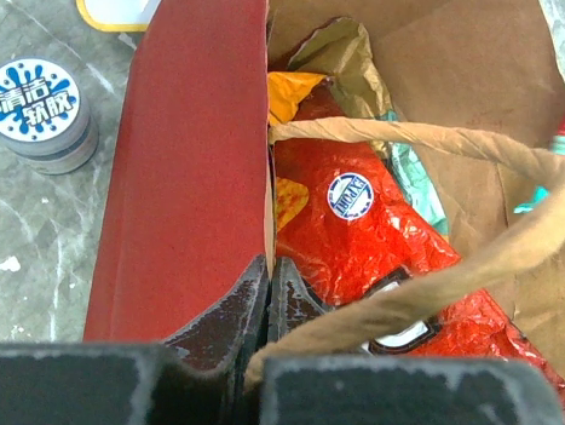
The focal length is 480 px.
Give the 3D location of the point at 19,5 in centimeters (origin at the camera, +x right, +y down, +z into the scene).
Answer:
(-21.8, -17.2, 39.5)

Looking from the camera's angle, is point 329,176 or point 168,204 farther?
point 329,176

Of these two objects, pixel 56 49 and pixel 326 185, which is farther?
pixel 56 49

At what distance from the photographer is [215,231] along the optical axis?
0.554ft

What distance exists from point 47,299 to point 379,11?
306 millimetres

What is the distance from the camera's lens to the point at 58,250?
36.7cm

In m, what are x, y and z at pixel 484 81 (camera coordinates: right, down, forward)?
(0.113, -0.073, 0.261)

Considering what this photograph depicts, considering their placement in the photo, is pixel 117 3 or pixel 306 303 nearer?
pixel 306 303

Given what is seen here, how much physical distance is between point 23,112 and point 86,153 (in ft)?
0.197

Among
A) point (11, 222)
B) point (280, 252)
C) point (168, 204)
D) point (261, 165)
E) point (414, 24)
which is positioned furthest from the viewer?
point (11, 222)

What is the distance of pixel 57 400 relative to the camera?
3.4 cm

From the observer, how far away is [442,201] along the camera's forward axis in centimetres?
28.8

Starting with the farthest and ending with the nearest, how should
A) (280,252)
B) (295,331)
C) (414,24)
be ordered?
(414,24) > (280,252) > (295,331)

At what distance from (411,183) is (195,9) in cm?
14.9

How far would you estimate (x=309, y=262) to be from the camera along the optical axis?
238mm

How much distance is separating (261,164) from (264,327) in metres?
0.063

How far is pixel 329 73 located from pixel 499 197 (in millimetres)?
126

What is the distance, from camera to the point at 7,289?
0.354 metres

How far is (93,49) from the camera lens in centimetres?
40.2

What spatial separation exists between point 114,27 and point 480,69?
0.282 metres

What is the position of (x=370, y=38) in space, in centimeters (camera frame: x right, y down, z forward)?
(5.3, -10.5, 28.4)

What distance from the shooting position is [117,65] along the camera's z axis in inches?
15.91

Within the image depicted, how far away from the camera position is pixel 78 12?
1.327ft
